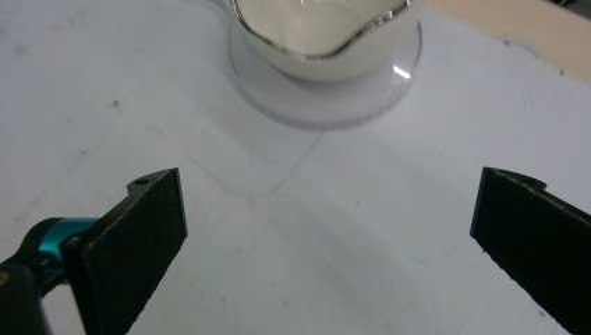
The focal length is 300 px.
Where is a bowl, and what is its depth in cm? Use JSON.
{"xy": [325, 39], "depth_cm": 25.8}
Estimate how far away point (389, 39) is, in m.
0.20
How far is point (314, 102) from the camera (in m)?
0.24
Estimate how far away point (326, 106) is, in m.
0.24
